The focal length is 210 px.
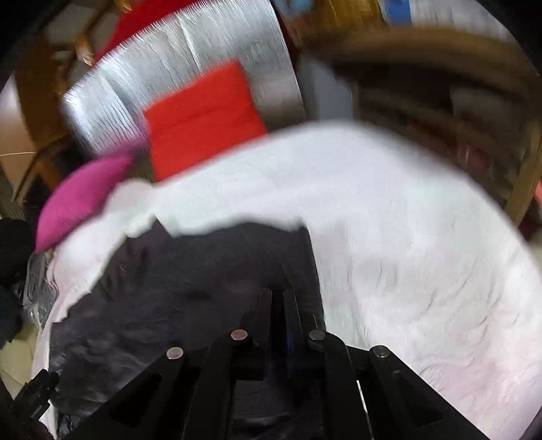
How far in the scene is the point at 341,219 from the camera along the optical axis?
24.4 centimetres

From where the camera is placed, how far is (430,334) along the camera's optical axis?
0.125 metres

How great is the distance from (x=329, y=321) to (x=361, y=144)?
355 mm

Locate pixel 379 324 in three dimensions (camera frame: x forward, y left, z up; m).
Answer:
(0.151, -0.090, -0.075)

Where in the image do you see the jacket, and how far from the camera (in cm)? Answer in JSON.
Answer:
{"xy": [186, 277], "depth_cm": 21.2}

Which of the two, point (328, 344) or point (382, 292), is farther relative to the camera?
point (382, 292)

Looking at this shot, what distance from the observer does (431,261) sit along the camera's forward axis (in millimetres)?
167

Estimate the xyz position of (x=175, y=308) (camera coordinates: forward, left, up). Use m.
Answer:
(0.187, 0.102, -0.072)

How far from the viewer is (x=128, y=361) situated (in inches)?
6.13

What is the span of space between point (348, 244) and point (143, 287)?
0.255 metres

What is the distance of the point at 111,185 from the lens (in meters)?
0.487

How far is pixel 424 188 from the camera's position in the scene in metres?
0.236

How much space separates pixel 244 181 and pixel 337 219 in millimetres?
205

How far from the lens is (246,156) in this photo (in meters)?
0.472

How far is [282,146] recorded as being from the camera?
459 millimetres

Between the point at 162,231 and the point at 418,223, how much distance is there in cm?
37.1

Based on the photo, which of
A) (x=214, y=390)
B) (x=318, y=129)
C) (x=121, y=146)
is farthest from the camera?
(x=121, y=146)

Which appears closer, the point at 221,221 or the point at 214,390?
the point at 214,390
